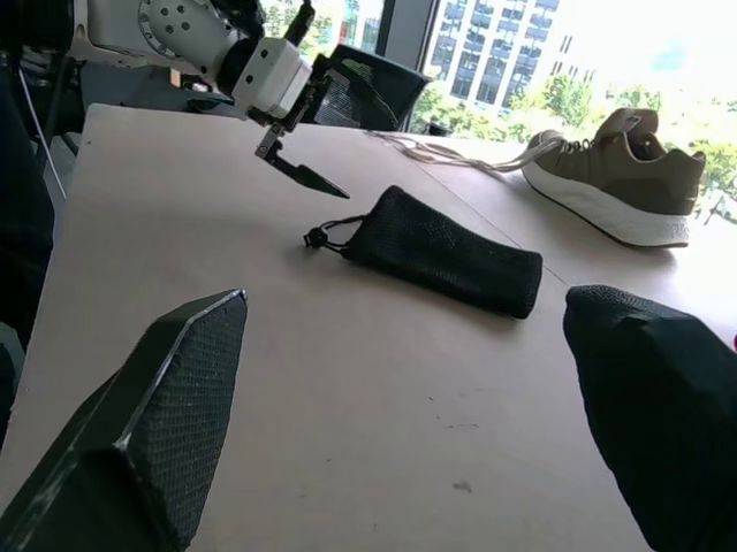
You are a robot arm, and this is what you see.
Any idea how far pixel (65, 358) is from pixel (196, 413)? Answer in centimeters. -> 19.8 centimeters
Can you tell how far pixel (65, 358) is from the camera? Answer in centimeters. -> Around 22.6 centimeters.
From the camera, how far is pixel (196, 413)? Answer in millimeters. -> Approximately 72 millimeters.
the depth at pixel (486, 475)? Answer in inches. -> Maybe 8.2 inches.
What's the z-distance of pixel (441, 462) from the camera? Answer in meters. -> 0.210 meters.
